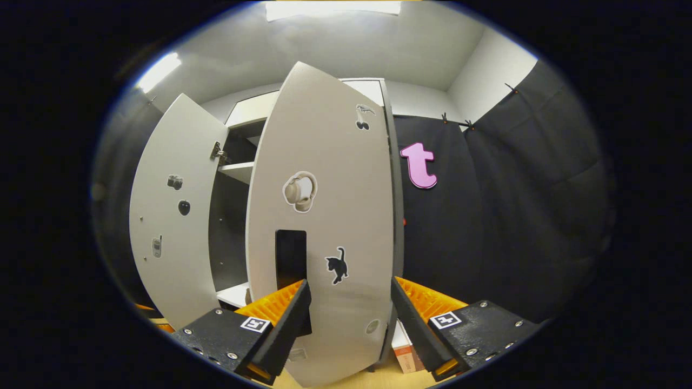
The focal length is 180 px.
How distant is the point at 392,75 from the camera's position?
1.399 meters

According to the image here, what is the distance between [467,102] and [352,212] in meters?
1.804

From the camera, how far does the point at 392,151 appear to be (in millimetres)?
337

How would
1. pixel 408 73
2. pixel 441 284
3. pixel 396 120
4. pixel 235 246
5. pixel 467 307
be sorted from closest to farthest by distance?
pixel 467 307, pixel 235 246, pixel 441 284, pixel 396 120, pixel 408 73

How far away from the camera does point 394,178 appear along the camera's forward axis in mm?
324

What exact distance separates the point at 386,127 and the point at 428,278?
731 millimetres

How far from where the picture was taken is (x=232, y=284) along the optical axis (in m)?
0.433

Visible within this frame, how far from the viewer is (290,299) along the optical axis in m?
0.109

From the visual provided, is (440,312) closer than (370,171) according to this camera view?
Yes

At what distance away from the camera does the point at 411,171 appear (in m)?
0.808

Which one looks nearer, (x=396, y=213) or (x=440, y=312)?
(x=440, y=312)

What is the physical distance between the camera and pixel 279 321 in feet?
0.245

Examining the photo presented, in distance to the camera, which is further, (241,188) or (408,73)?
(408,73)

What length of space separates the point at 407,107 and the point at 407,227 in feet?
4.360

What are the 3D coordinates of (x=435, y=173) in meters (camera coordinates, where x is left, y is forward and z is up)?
(-0.451, 0.790, 0.148)

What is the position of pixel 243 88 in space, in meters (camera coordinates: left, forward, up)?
(1.340, 1.486, 1.616)

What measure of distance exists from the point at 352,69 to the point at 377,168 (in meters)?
1.857

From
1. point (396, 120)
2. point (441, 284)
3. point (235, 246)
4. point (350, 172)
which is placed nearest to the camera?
point (350, 172)

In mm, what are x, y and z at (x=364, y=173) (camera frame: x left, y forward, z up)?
(-29, 283, 48)

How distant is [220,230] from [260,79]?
6.853ft

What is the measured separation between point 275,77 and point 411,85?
5.163 feet

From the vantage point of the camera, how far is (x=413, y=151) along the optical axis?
83.5 cm

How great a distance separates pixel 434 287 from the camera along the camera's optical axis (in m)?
0.635
